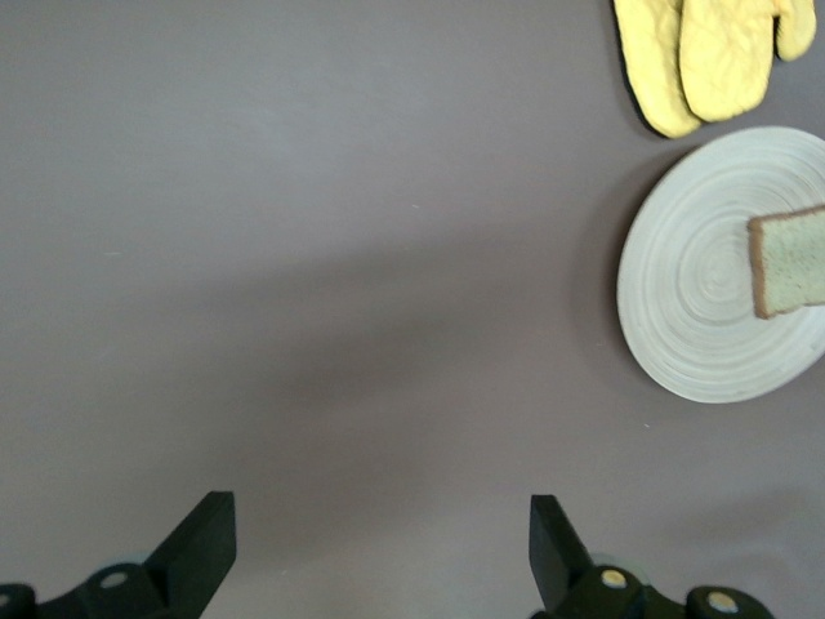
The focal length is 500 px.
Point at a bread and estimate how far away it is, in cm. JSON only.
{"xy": [786, 239], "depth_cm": 52.6}
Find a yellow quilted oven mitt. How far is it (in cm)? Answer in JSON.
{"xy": [726, 44], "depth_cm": 46.0}
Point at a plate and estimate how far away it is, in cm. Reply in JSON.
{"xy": [694, 334], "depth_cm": 55.8}
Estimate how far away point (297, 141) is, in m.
0.455
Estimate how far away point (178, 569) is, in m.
0.116
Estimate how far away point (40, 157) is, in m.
0.424
